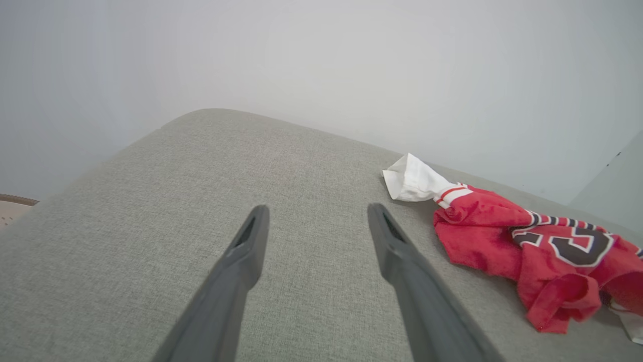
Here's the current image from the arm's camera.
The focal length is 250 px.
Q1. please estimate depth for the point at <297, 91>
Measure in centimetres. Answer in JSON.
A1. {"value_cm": 60.7}

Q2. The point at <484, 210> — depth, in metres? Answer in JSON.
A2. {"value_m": 0.258}

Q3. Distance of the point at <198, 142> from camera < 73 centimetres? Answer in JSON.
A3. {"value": true}

